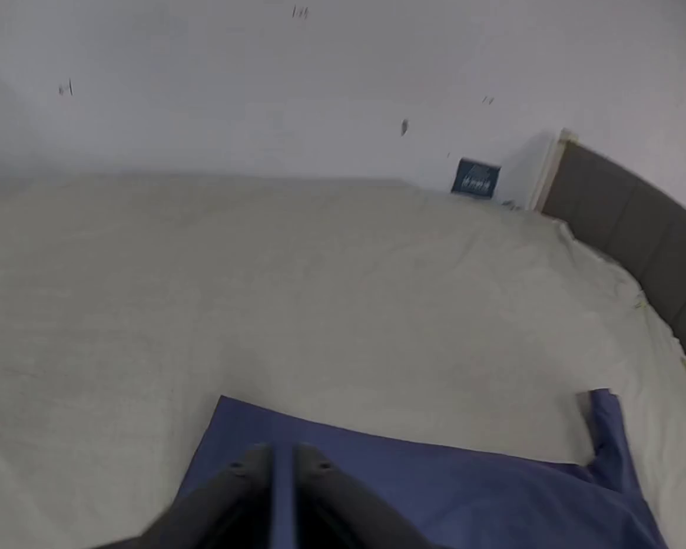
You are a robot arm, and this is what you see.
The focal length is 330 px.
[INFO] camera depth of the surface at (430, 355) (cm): 40
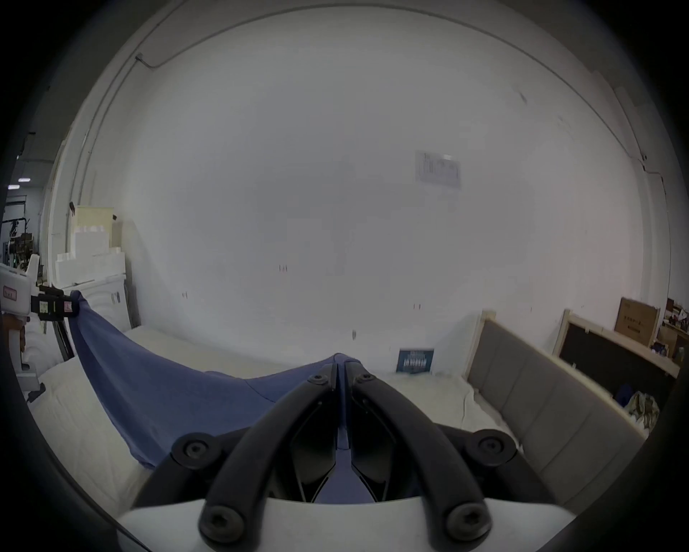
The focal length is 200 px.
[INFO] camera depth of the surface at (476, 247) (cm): 82
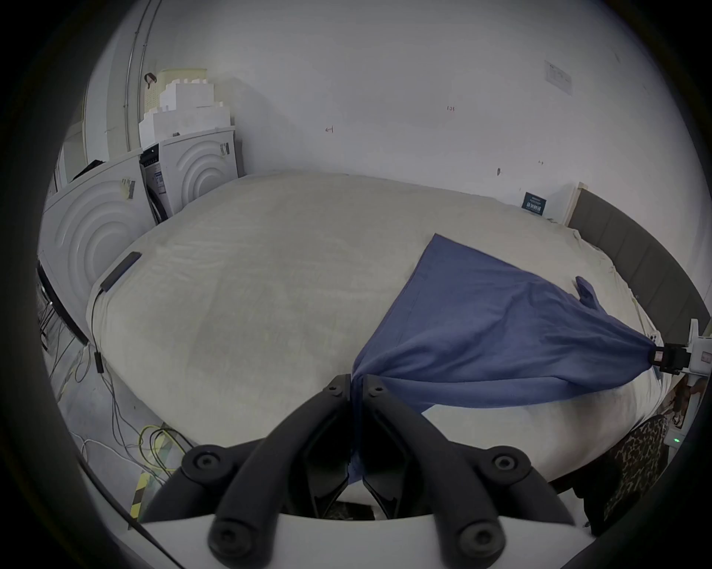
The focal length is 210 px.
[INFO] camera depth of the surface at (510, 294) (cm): 32
